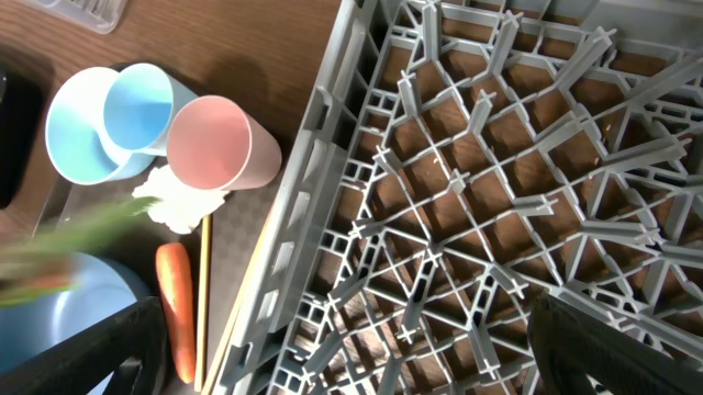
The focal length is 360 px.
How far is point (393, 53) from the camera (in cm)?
32.9
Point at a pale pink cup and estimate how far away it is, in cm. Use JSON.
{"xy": [223, 151], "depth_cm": 32.0}
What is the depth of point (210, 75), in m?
0.380
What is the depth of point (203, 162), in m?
0.300
